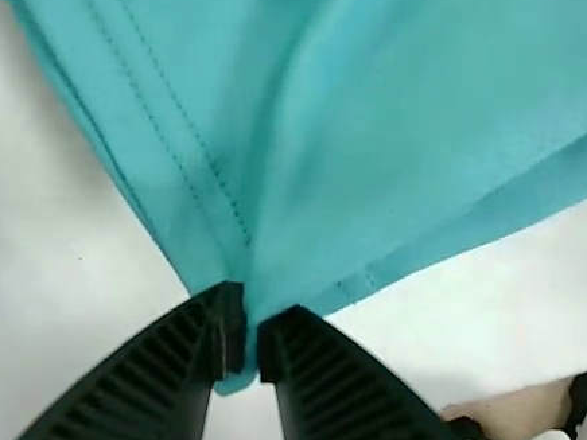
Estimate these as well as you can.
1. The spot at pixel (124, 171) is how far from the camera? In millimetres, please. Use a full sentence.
Seen from the camera, the spot at pixel (124, 171) lies at a depth of 158 mm.
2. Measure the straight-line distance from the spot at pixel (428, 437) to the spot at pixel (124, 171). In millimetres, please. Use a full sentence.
As the crow flies, the spot at pixel (428, 437) to the spot at pixel (124, 171) is 105 mm.
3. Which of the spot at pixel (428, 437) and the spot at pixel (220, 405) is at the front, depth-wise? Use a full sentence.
Comparing the spot at pixel (428, 437) and the spot at pixel (220, 405), the smaller distance from the camera belongs to the spot at pixel (428, 437).
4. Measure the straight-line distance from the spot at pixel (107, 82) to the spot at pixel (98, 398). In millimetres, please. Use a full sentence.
As the crow flies, the spot at pixel (107, 82) to the spot at pixel (98, 398) is 88 mm.
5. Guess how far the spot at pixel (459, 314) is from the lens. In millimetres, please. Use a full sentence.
As far as I can tell, the spot at pixel (459, 314) is 203 mm from the camera.
